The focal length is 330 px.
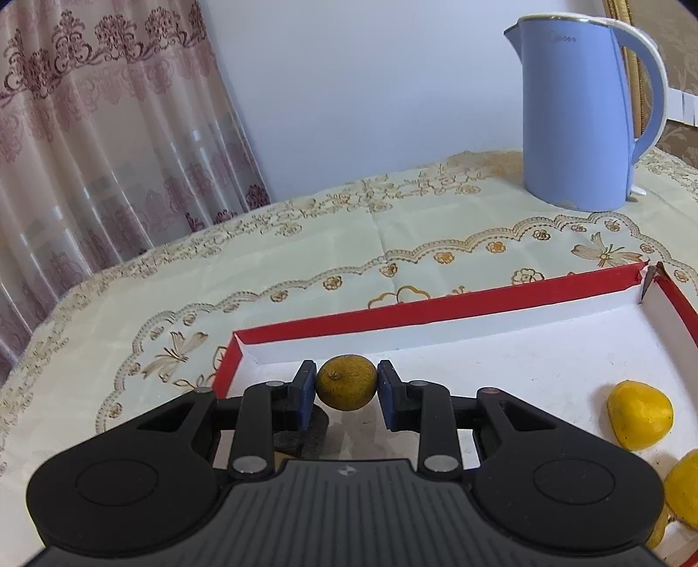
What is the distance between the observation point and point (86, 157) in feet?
2.022

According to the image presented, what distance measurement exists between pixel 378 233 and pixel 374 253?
3.9cm

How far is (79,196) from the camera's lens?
0.635 metres

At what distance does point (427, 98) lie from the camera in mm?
829

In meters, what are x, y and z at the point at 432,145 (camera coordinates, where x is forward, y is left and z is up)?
(0.923, -0.269, 0.452)

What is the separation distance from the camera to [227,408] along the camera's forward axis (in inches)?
3.60

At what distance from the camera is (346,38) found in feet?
2.510

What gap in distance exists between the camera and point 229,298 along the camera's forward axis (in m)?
0.325

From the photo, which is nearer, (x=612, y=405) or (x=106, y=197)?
(x=612, y=405)

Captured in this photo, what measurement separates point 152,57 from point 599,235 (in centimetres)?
122.6

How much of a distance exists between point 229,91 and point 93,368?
3.533ft

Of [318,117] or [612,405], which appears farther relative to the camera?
[318,117]

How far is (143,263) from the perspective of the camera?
48.4 cm

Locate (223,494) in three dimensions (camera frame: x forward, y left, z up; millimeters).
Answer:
(52, 24, -40)

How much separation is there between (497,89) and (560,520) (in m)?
1.007

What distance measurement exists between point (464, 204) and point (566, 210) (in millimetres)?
125

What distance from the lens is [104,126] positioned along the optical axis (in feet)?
2.020

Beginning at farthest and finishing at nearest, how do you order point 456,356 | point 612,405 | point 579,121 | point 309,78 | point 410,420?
point 309,78 → point 579,121 → point 456,356 → point 612,405 → point 410,420

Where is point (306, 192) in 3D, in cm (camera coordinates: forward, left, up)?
(117.3, 14.9, 36.2)

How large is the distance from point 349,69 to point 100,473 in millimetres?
1063

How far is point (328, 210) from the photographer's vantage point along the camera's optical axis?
432mm

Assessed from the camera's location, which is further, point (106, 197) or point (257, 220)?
point (106, 197)

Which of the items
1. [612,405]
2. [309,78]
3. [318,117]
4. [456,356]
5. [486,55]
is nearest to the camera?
[612,405]
